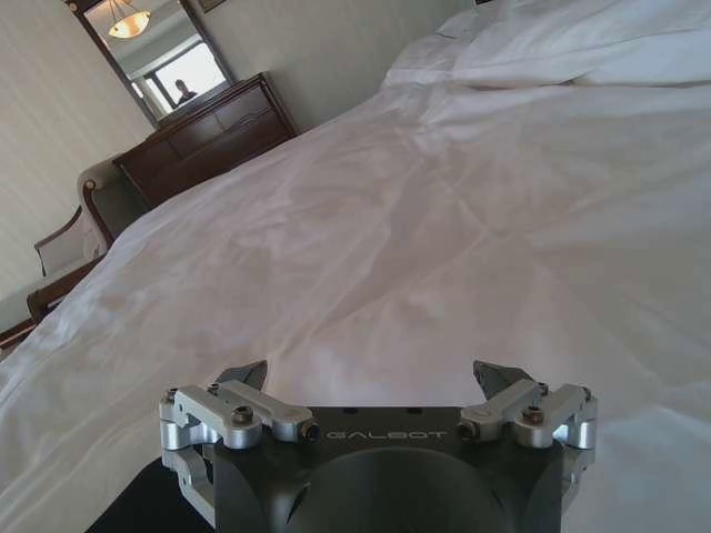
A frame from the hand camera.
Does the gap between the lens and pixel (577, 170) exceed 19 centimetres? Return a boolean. true
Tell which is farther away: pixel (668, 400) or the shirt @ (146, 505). shirt @ (146, 505)
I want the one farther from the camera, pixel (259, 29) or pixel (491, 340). pixel (259, 29)
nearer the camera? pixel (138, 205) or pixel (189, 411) pixel (189, 411)
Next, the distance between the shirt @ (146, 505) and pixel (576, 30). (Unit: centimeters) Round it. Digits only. 66
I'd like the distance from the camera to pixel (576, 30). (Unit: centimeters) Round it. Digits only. 54
